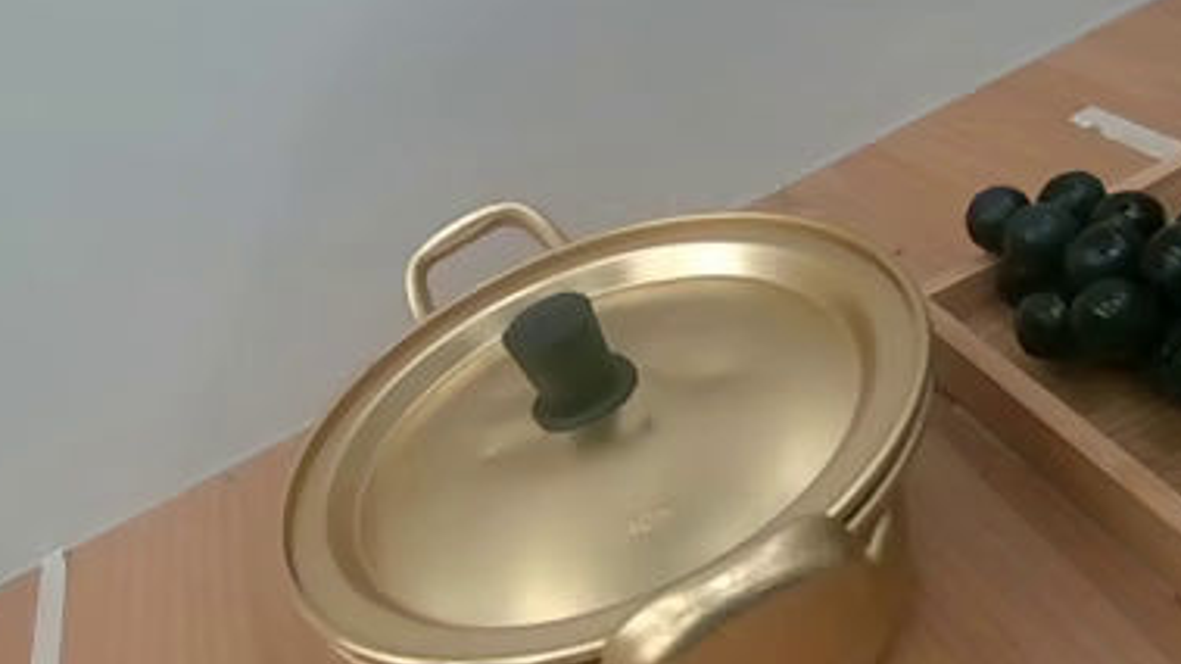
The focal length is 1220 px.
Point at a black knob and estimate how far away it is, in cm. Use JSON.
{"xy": [559, 347], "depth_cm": 28.5}
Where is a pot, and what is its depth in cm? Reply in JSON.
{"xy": [615, 481], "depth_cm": 27.5}
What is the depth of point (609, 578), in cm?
25.6
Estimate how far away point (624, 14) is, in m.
0.47
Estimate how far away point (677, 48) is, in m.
0.48
